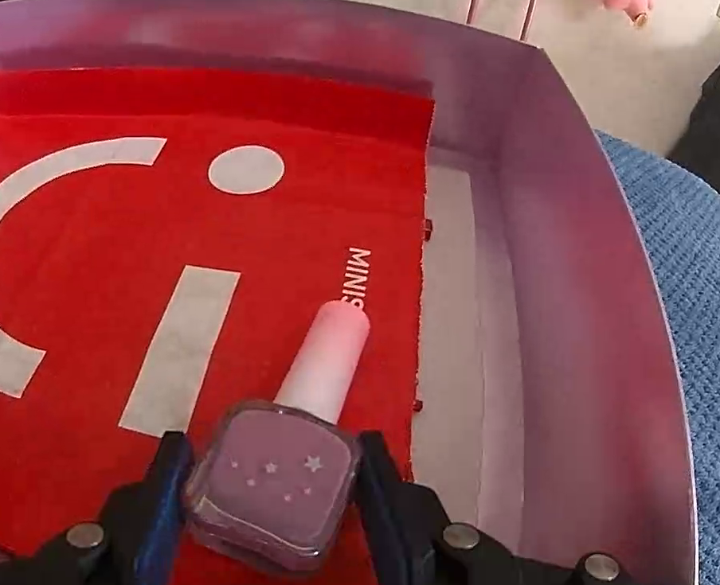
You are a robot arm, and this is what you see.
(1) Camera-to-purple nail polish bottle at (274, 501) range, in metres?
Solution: 0.095 m
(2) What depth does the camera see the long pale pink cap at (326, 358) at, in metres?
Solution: 0.132 m
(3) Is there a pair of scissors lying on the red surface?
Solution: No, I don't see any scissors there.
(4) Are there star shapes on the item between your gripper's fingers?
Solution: Yes, there are.
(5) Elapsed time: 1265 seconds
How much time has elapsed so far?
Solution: 1265 seconds.
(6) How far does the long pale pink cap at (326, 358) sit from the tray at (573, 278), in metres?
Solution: 0.081 m
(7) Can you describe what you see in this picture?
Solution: My gripper's dark fingers are around a small mauve nail polish bottle with a pink and white cap, above a red sheet with white markings inside a pinkish-purple tray, with blue textured fabric off to the right.
